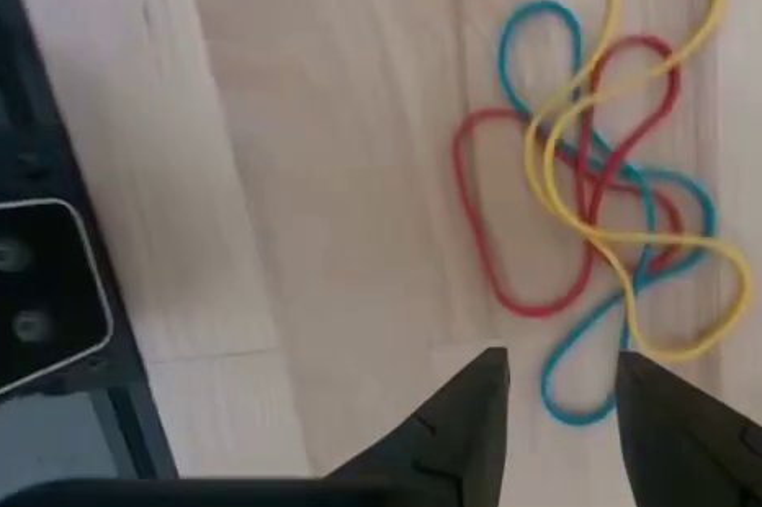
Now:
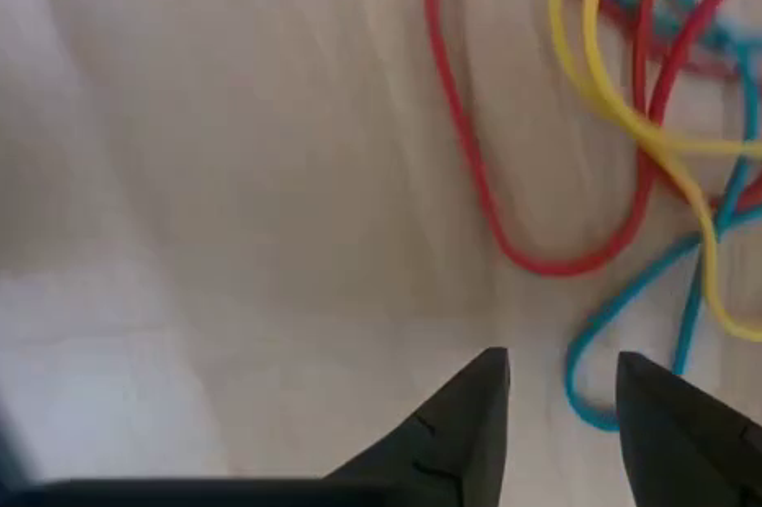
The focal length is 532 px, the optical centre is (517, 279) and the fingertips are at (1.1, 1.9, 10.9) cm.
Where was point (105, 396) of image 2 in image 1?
[229, 401]
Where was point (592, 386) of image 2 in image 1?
[560, 392]
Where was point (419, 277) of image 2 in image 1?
[444, 319]
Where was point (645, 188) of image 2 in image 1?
[587, 261]
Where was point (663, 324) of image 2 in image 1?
[605, 351]
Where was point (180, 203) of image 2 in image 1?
[297, 264]
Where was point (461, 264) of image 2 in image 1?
[472, 310]
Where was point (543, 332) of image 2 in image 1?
[526, 356]
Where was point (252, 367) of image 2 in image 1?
[334, 382]
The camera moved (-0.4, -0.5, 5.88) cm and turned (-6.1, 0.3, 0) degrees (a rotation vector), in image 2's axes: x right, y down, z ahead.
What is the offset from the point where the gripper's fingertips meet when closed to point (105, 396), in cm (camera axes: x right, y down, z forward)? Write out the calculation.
Match in image 1: (229, 401)
Lens distortion: small
Corrected for the turn = (229, 401) rotated by (6.1, -0.3, 0) degrees = (231, 343)
Shift in x = 231 - 105 = 126 px
Pixels from centre = 231 - 517 = -286 px
Depth = (focal length · move right - pixels from centre · move ahead) / shift = (532 · (-0.4) - (-286) · 5.88) / 126 = (-212.8 - (-1681.68)) / 126 = 1468.88 / 126 = 11.7 cm
Right of the camera = (x - centre x) · depth / focal length = (105 - 517) · 11.7 / 532 = -9.1 cm
Down from the camera = (y - centre y) · depth / focal length = (396 - 279) · 11.7 / 532 = 2.6 cm
Offset = (right, down, depth) - fingertips = (-9.1, 2.6, 11.7) - (1.1, 1.9, 10.9) = (-10.2, 0.7, 0.8) cm
Is that point where the fingertips would close? no
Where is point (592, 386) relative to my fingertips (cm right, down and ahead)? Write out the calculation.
Match in image 1: (560, 392)
Lens distortion: small
Corrected for the turn = (560, 392) rotated by (6.1, -0.3, 0) degrees = (557, 334)
Shift in y = 334 - 386 = -52 px
Pixels from centre = 334 - 279 = 55 px
Depth = (focal length · move down - pixels from centre · move ahead) / shift = (532 · (-0.5) - 55 · 5.88) / (-52) = (-266 - 323.4) / (-52) = -589.4 / (-52) = 11.3 cm
Right of the camera = (x - centre x) · depth / focal length = (592 - 517) · 11.3 / 532 = 1.6 cm
Down from the camera = (y - centre y) · depth / focal length = (386 - 279) · 11.3 / 532 = 2.3 cm
Offset = (right, down, depth) - fingertips = (1.6, 2.3, 11.3) - (1.1, 1.9, 10.9) = (0.5, 0.4, 0.4) cm
Is that point where the fingertips would close? yes
